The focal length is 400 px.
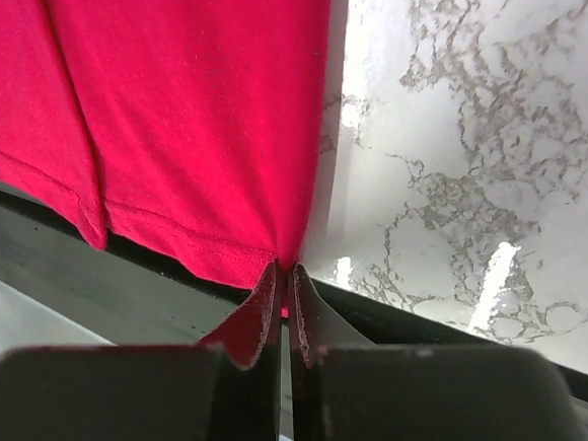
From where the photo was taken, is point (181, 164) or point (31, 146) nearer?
point (181, 164)

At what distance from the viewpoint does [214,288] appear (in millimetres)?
202

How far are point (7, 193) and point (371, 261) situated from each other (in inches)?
10.17

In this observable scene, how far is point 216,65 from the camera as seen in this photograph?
11.6 cm

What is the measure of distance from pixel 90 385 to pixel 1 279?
1.423ft

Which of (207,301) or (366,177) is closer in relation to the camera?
(366,177)

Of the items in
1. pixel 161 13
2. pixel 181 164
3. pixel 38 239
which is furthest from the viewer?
pixel 38 239

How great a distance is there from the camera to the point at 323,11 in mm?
92

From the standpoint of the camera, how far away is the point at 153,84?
132 mm

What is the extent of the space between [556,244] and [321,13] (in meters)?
0.083

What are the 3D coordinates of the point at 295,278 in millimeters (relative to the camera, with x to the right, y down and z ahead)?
(0, 18, 125)

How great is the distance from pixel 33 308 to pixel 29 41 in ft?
1.026

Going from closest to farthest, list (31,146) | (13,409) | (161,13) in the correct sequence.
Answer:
(13,409), (161,13), (31,146)

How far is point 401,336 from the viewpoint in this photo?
0.155 m

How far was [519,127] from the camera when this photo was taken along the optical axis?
0.089 metres

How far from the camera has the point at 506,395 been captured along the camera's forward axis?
0.104 feet

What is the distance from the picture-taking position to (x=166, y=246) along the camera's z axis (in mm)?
178

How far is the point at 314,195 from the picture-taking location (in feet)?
0.429

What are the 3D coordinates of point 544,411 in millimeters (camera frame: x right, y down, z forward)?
(20, 15, 31)

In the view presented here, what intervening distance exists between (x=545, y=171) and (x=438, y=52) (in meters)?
0.038

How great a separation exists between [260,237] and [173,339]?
0.146 metres

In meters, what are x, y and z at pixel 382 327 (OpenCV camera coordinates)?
(0.035, 0.042, 0.157)

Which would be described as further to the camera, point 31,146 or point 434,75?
point 31,146
